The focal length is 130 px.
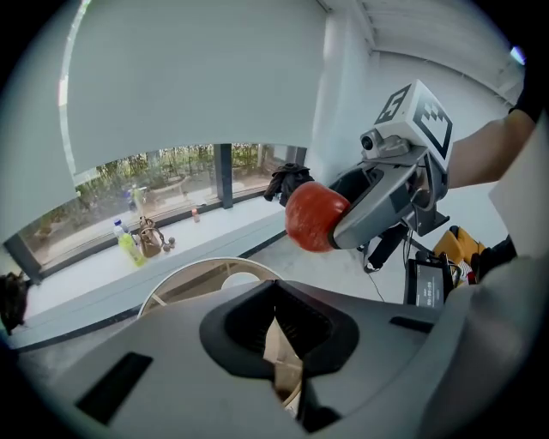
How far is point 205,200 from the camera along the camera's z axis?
99.5cm

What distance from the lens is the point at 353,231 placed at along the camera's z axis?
0.090 metres

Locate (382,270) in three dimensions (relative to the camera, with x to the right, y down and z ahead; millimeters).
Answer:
(1224, 592, 1177)

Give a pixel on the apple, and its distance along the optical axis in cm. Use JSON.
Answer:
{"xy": [315, 216], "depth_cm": 11.0}

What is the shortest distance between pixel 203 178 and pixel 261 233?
26.00 inches

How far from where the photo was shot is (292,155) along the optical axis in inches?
58.96

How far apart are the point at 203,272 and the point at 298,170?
4.091ft

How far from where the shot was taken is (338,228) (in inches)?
3.75

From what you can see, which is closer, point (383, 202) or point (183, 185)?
point (383, 202)

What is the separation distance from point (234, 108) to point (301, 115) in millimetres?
703

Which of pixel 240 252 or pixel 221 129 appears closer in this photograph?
pixel 221 129

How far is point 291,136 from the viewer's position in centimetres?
108.9

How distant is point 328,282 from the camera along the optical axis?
3.442 ft

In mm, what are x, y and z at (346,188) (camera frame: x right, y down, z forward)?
(98, -42, 163)

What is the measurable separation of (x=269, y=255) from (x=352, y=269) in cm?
86.7

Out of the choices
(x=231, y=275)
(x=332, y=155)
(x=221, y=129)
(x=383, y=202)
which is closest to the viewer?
(x=383, y=202)

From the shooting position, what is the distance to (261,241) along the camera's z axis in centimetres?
119.4

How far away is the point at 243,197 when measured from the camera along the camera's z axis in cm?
118.4
